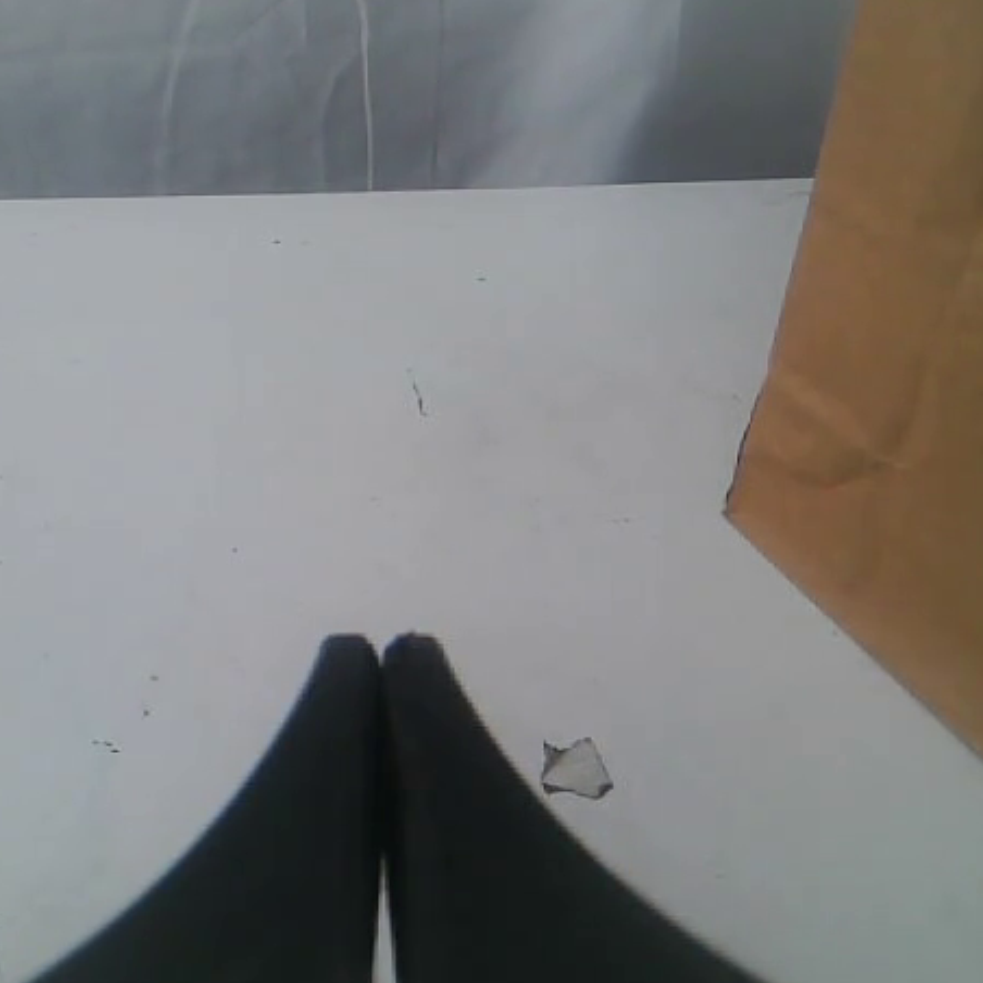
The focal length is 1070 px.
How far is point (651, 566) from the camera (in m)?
0.398
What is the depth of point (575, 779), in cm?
31.6
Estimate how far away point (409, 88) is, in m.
0.731
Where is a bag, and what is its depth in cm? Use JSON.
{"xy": [934, 390], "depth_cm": 31.3}
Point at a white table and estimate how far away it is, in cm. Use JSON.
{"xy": [109, 390], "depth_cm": 49.9}
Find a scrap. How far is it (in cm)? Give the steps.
Position in the image: (575, 770)
Edges: (542, 768), (605, 768)
Size in the image = 605 - 542 = 63 px
Real size ≈ 1.9 cm
Depth = focal length × real size / size in the image = 1070 × 1.9 / 63 = 32.3 cm
